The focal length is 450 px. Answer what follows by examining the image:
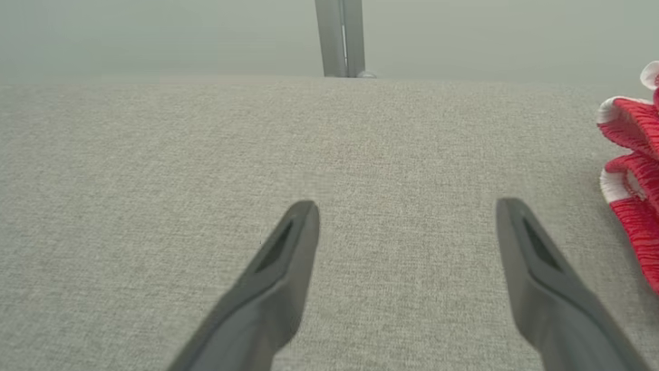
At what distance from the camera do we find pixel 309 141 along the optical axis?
0.329 metres

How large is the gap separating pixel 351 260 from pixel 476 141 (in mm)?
142

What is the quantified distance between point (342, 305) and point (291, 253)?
130 millimetres

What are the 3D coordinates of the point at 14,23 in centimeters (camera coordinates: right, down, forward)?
(-55.6, -29.0, 85.2)

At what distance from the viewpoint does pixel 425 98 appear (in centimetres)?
38.6

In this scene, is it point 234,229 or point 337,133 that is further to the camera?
point 337,133

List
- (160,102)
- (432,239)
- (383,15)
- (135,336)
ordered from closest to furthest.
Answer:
(135,336) → (432,239) → (160,102) → (383,15)

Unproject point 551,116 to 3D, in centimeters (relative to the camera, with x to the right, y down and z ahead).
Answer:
(18.1, -5.6, 34.1)

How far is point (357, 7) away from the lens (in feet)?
2.296

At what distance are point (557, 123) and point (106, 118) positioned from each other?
364mm

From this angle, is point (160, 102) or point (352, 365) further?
point (160, 102)

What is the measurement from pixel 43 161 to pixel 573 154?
37.4 cm

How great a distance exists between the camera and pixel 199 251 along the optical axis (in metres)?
0.249

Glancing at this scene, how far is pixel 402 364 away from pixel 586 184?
0.558 feet

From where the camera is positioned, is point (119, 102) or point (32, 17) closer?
point (119, 102)

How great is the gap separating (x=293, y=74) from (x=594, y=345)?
0.756 m

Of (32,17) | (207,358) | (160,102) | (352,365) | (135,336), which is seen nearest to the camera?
(207,358)

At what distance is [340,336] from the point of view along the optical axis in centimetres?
20.1

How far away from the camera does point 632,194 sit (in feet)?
0.735

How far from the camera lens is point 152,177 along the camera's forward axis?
308mm

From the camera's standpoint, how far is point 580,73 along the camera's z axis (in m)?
0.664

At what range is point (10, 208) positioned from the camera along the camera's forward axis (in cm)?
29.8

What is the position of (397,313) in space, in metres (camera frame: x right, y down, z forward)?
(0.032, 0.059, 0.206)
